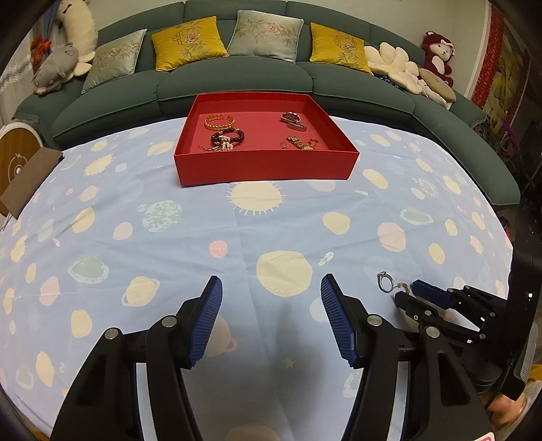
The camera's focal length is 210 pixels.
the surface at (x=184, y=91) camera distance (cm)	69.7
the surface at (x=141, y=192) depth estimate (cm)	24.4
sensor-to-surface at (x=380, y=122) distance (cm)	98.3
the surface at (x=131, y=272) camera depth (cm)	17.9
the surface at (x=298, y=252) camera range (cm)	21.4
measured depth of the surface at (x=105, y=237) (cm)	19.8
distance camera to the surface at (x=313, y=332) (cm)	16.6
